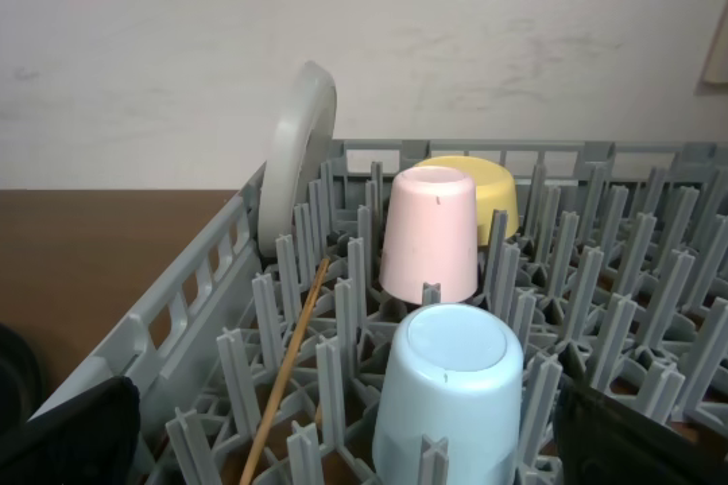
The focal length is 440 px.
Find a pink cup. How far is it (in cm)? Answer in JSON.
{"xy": [430, 236], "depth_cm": 29.5}
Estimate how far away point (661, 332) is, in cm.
30.6
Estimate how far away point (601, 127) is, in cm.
54.7
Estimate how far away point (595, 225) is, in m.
0.466
